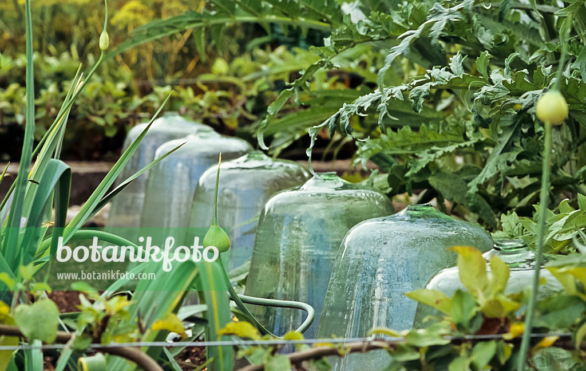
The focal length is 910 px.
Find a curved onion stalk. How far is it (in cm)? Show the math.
Location: (543, 218)
Opposite edges: (519, 370), (569, 16)
Span in the image = √((569 - 519)² + (370 - 16)²) = 358 px
Physical span ≈ 53.1 cm
Distance = focal length · physical span / span in the image = 910 · 53.1 / 358 = 135.0 cm
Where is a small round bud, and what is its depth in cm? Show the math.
Location: (552, 107)
Opposite edges: (550, 90), (554, 124)
Span in the image = √((554 - 550)² + (124 - 90)²) = 34 px
Physical span ≈ 4.7 cm
Distance = focal length · physical span / span in the image = 910 · 4.7 / 34 = 125.8 cm
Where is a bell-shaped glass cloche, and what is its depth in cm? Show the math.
Location: (389, 272)
Opposite edges: (327, 336), (445, 216)
Span in the image = √((445 - 327)² + (336 - 216)²) = 168 px
Physical span ≈ 40.3 cm
Distance = focal length · physical span / span in the image = 910 · 40.3 / 168 = 218.3 cm
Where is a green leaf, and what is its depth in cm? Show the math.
Location: (471, 269)
Opposite edges: (463, 246), (480, 294)
Span in the image = √((480 - 463)² + (294 - 246)²) = 51 px
Physical span ≈ 8.2 cm
Distance = focal length · physical span / span in the image = 910 · 8.2 / 51 = 146.3 cm
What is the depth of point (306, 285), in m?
2.586
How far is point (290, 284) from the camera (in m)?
2.598
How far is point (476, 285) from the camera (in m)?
1.446
